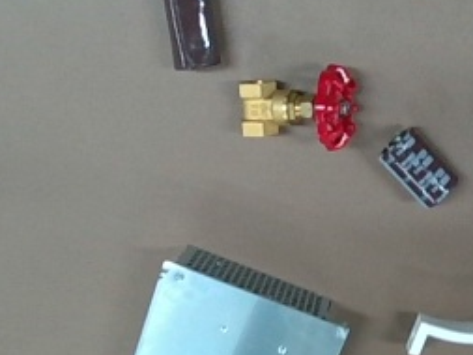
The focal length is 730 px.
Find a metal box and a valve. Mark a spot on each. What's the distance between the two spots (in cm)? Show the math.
Metal box: at (240, 344), depth ≈ 49.0 cm
Valve: at (273, 107), depth ≈ 45.2 cm
Gap in the image plane ≈ 15.6 cm
Depth gap = 49.0 − 45.2 = 3.8 cm
Straight-line distance = √(gap in the image plane² + depth gap²) = √(15.6² + 3.8²) = 16.1 cm
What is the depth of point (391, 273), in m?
0.507
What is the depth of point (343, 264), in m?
0.507
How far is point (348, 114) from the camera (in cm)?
45.2
